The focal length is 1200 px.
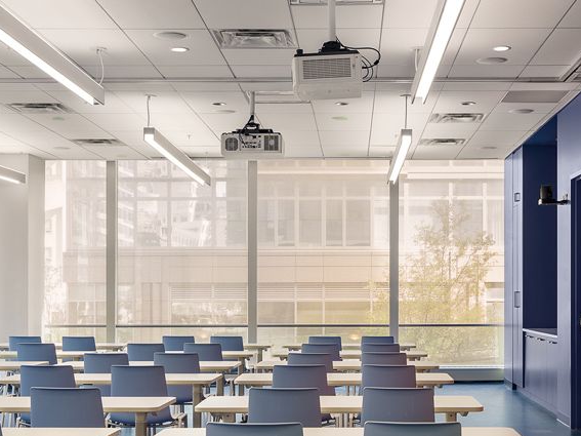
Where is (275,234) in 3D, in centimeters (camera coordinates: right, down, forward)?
(-24, 24, 1750)

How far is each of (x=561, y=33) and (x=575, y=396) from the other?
475 centimetres

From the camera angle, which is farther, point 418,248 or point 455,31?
point 418,248

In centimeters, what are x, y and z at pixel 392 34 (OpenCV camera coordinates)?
(75, -136, 901)

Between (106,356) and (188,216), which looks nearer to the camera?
(106,356)

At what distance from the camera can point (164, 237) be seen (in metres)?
17.5

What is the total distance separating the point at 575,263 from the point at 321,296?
5.24 metres

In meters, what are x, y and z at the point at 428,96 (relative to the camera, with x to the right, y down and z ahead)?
(1.34, -1.19, 11.98)

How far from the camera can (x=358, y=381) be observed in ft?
28.4

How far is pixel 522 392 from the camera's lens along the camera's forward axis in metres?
16.1

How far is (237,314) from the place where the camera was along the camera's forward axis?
1738 centimetres

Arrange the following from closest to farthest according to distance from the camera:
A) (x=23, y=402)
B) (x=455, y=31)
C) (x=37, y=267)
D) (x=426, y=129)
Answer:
(x=23, y=402)
(x=455, y=31)
(x=426, y=129)
(x=37, y=267)

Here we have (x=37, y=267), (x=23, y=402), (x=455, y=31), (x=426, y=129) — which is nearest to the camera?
(x=23, y=402)

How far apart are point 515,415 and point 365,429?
30.1 feet

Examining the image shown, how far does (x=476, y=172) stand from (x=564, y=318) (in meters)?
4.85

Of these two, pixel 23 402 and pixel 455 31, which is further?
pixel 455 31

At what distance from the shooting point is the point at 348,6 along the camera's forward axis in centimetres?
804

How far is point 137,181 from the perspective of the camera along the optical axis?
17443 mm

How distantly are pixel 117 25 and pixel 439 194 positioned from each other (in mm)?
9983

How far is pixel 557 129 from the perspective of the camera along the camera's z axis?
44.3ft

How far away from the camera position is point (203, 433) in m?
5.33

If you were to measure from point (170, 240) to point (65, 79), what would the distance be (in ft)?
31.0

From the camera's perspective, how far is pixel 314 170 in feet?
57.8
